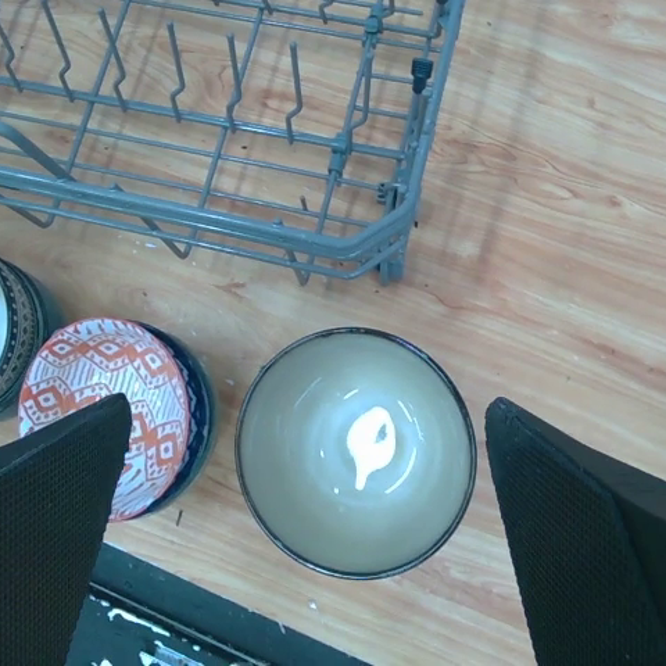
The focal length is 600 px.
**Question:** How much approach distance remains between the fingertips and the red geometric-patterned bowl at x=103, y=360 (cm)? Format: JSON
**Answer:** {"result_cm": 14.6}

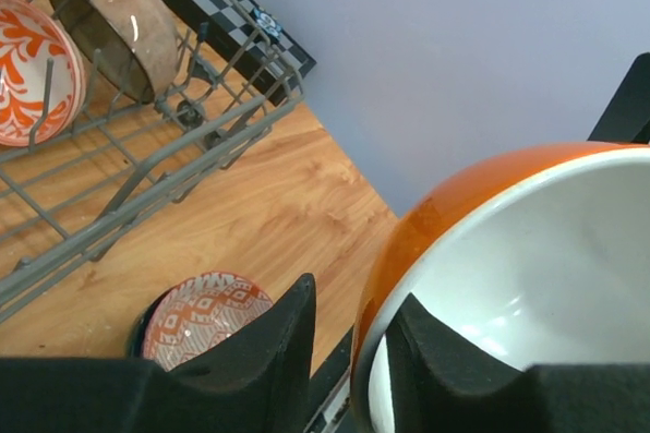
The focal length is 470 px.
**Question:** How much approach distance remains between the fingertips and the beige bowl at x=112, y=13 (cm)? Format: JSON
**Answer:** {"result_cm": 29.9}

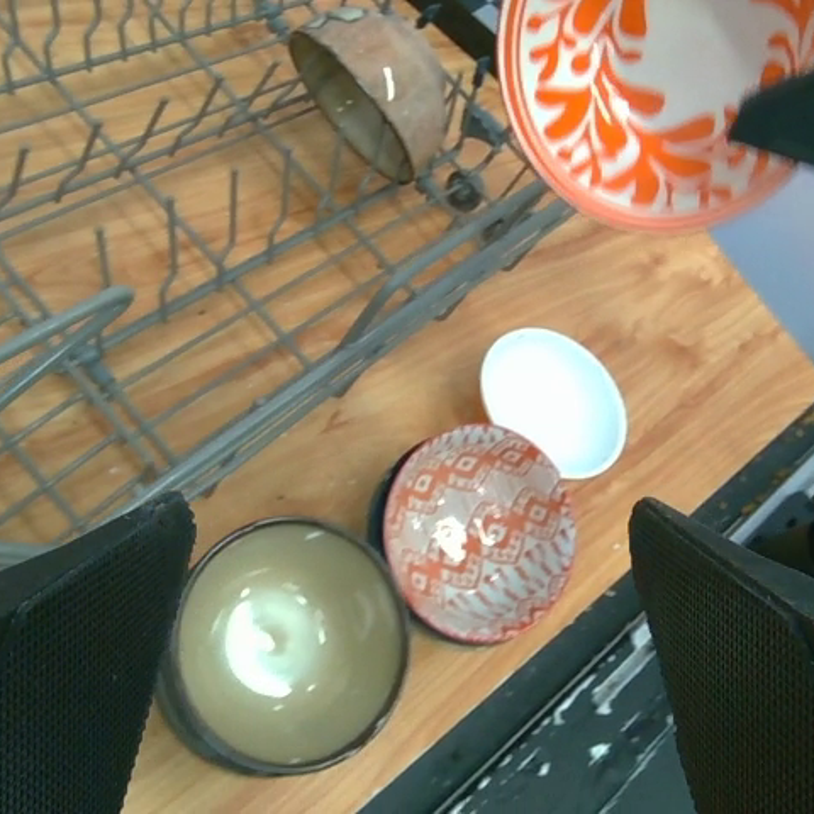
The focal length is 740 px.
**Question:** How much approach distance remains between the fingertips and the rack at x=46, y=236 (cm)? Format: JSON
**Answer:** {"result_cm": 30.7}

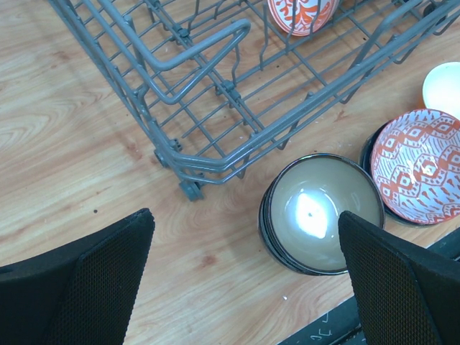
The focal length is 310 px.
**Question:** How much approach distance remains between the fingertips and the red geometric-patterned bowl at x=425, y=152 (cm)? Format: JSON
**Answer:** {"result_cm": 17.1}

